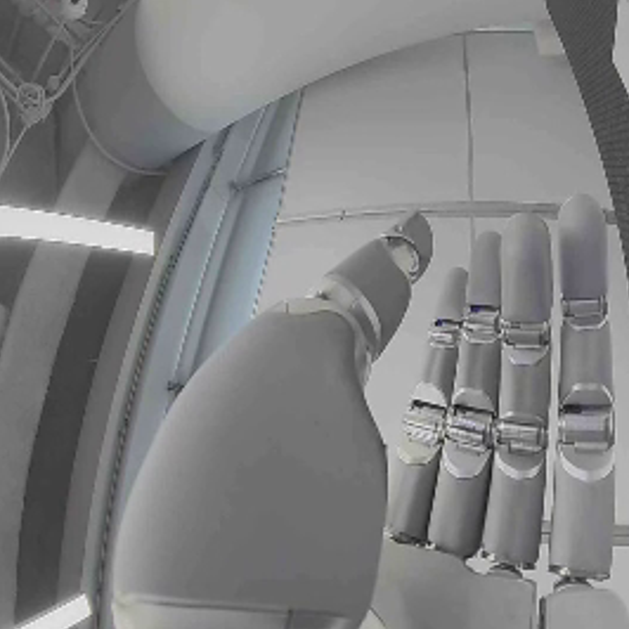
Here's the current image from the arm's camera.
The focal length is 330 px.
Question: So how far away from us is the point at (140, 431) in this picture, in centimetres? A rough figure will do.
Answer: 172 centimetres.

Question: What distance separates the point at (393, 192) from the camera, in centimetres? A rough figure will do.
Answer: 128 centimetres.

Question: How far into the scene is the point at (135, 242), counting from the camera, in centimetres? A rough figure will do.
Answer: 147 centimetres.

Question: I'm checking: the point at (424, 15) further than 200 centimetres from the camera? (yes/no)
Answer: No.

